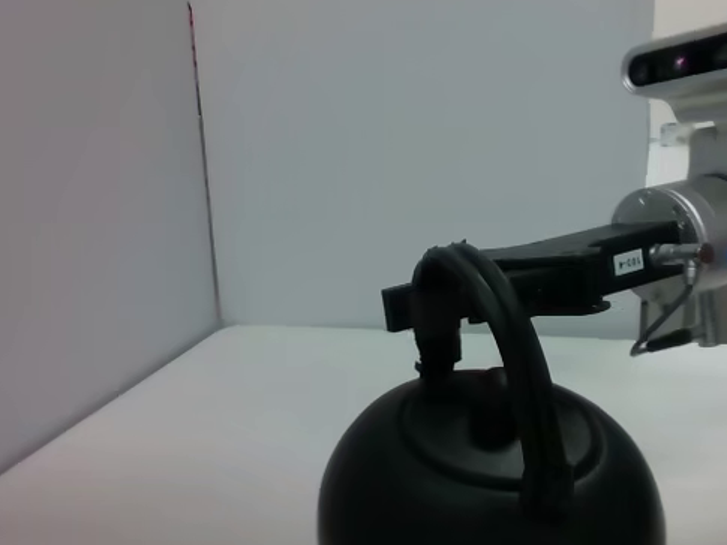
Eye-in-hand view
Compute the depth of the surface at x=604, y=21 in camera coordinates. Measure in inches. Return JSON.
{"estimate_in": 29.3}
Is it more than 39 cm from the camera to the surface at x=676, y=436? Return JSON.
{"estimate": true}
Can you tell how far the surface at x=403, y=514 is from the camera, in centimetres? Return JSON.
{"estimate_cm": 32.1}
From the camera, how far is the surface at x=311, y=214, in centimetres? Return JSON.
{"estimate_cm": 85.5}
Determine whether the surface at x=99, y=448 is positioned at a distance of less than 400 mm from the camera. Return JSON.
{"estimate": false}
